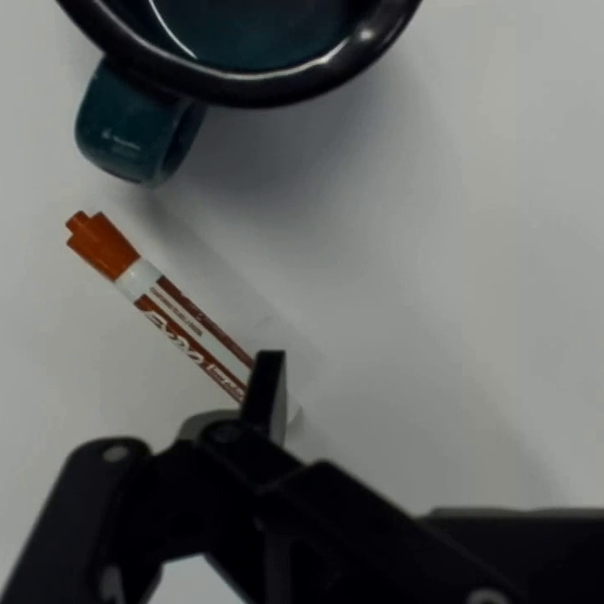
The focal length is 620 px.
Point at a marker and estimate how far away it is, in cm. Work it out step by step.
Pixel: (185, 327)
Edges: (147, 318), (176, 287)
Apparent span = sqrt((176 - 147)^2 + (318 - 287)^2) = 42 px
Physical span ≈ 1.7 cm
Distance from the camera = focal length * physical span / apparent span = 620 * 1.7 / 42 = 25.1 cm
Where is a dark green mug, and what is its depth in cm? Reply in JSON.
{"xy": [127, 126], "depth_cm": 17.1}
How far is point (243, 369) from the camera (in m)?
0.257
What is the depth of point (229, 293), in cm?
26.7
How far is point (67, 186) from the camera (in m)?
0.249
